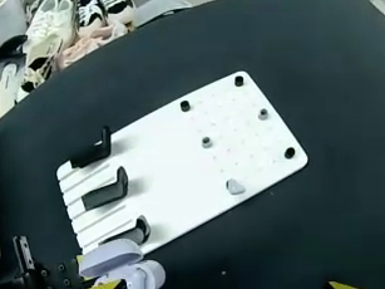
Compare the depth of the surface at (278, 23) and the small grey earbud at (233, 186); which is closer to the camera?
The small grey earbud at (233, 186).
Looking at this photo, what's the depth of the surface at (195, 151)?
Approx. 32.1 centimetres.
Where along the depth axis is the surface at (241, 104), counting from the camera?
Approx. 33.9 centimetres.
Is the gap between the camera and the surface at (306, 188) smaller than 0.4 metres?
Yes.
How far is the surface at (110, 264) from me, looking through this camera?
Approx. 15.3 centimetres.
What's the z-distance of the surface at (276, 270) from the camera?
Approx. 25.9 centimetres.
